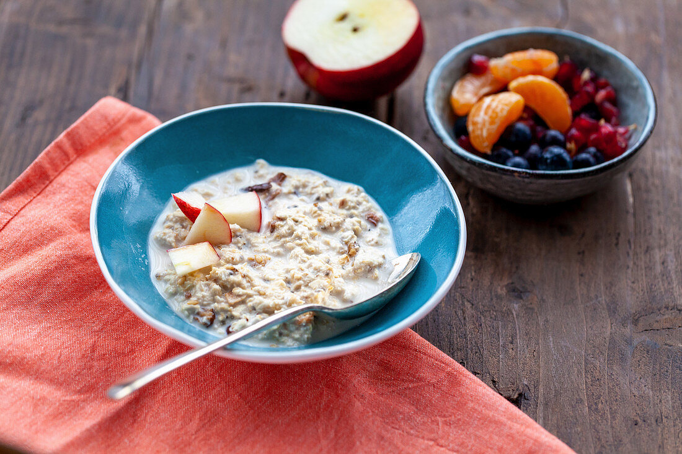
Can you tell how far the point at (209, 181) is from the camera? 549 millimetres from the camera.
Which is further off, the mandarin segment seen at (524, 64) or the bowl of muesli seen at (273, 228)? The mandarin segment is the more distant one.
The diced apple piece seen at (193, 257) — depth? About 474 millimetres.
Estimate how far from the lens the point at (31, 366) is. Approximately 461 millimetres.
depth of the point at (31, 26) 700 millimetres, roughly.
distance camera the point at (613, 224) 576 millimetres or so.
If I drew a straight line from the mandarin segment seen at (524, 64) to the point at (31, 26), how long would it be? About 377 millimetres.
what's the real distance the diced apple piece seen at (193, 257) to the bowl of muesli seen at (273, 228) Best guess: 55 millimetres.
